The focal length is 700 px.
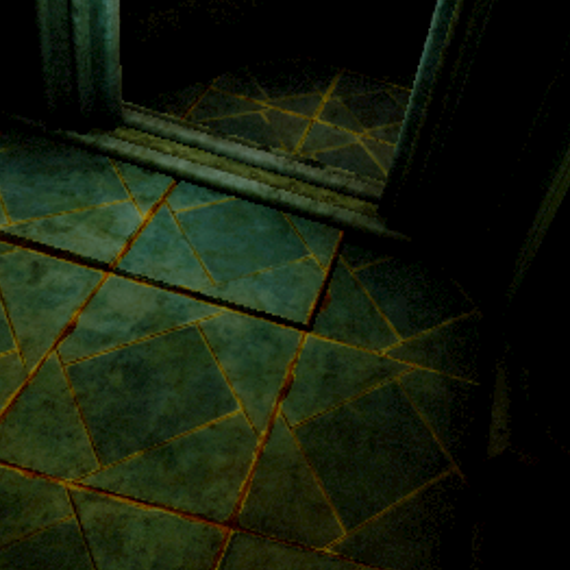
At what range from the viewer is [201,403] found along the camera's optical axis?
357 centimetres

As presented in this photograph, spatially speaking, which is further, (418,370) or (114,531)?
(418,370)

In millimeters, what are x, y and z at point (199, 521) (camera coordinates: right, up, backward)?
(-316, -965, -3200)

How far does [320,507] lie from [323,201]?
201 centimetres

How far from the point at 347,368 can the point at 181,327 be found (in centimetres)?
88

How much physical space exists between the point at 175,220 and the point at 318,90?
9.10ft

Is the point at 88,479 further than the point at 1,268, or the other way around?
the point at 1,268

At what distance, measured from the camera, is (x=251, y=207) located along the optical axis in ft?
14.7

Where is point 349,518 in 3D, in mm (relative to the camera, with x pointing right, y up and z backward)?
(316, -1023, -3247)

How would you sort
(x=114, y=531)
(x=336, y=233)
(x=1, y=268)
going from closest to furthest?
(x=114, y=531)
(x=1, y=268)
(x=336, y=233)

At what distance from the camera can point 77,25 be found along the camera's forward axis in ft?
13.5

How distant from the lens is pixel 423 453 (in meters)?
3.49

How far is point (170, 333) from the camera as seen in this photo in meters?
3.82

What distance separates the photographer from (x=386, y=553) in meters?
3.16

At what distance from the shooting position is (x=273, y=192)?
14.9ft

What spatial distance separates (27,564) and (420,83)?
2847 mm

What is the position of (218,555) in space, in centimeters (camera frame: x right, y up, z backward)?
(-23, -108, -311)

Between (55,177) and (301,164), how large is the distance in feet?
4.83

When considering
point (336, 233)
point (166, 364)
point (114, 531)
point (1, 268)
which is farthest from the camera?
point (336, 233)

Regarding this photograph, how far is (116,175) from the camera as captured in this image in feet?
14.8

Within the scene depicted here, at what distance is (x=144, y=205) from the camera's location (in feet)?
14.3

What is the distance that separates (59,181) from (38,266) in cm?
64

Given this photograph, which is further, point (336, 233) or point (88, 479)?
point (336, 233)
